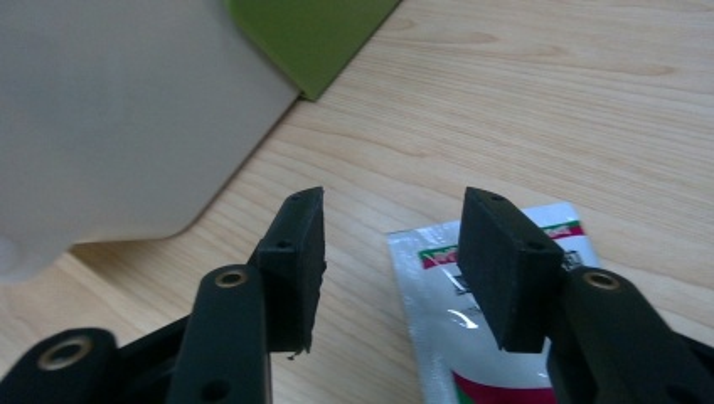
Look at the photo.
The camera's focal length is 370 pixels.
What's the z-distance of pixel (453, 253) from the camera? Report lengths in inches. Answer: About 5.3 in
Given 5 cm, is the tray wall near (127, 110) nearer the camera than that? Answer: No
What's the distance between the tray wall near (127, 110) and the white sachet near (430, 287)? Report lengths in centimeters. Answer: About 11.6 cm
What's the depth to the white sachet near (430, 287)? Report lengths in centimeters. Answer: About 13.1 cm
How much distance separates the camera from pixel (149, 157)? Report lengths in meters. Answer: About 0.127 m
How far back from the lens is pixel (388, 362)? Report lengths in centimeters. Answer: About 12.0 cm
